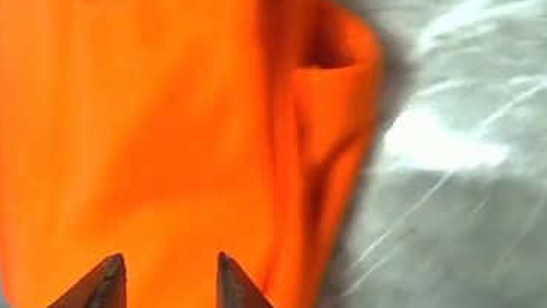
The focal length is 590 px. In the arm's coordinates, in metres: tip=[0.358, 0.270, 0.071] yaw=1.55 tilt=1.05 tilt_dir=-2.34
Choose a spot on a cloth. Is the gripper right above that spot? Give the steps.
Cloth: pixel (172, 94)
Where the gripper would land: (274, 242)
Gap right in the picture ~ -0.036 m
Gap up in the picture ~ 0.040 m
Picture right, in the arm's axes = (cos(yaw), sin(yaw)) = (cos(1.55), sin(1.55)) = (0.021, 1.000)
Picture up, in the arm's axes = (-sin(yaw), cos(yaw)) = (-1.000, 0.021)
Move = gap right * picture right + gap up * picture up = -0.036 * (0.021, 1.000) + 0.040 * (-1.000, 0.021) = (-0.041, -0.035) m
New position = tip + move = (0.358, 0.270) + (-0.041, -0.035) = (0.317, 0.235) m
Distance to move = sqrt((-0.041)**2 + (-0.035)**2) = 0.054 m
Lined up (within 0.02 m)? 0.054 >= 0.02, so no
